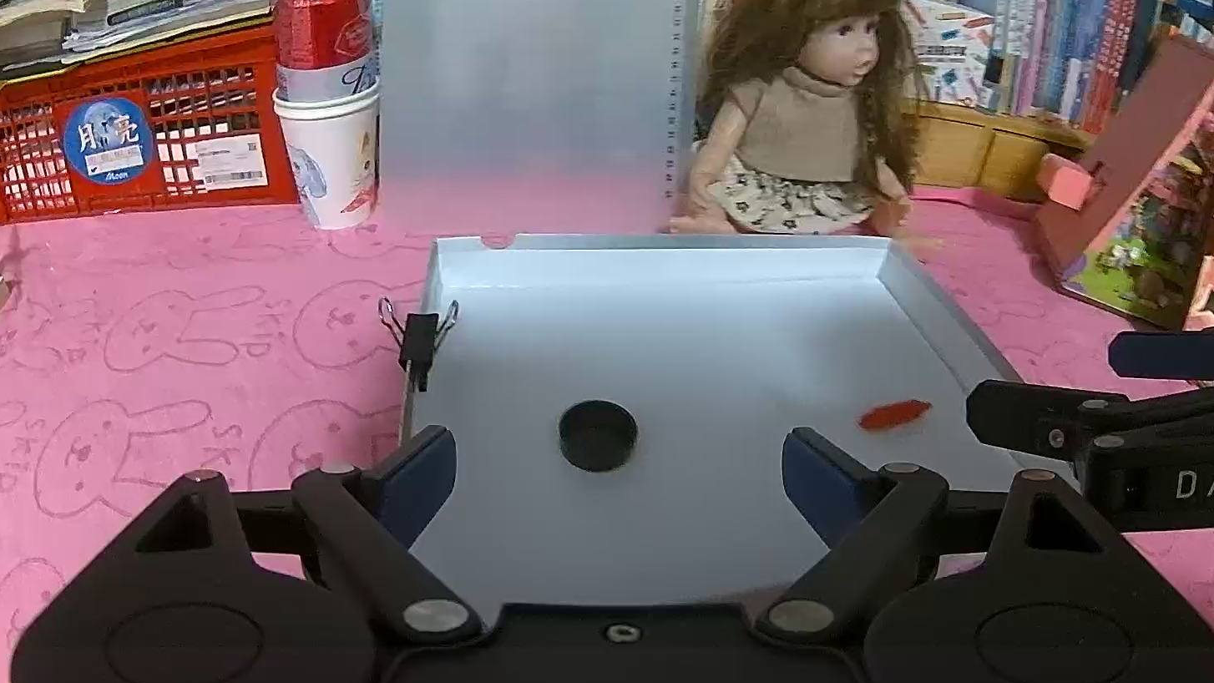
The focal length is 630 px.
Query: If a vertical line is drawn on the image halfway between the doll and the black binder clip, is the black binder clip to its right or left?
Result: left
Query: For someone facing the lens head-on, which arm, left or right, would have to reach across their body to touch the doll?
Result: right
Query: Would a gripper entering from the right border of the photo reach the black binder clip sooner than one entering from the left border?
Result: no
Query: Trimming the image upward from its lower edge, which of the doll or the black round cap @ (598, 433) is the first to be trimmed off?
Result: the black round cap
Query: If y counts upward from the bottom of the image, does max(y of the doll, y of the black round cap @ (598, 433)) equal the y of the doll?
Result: yes
